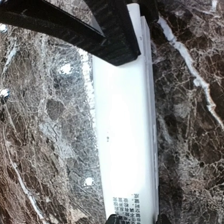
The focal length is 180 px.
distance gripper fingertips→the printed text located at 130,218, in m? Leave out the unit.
0.005
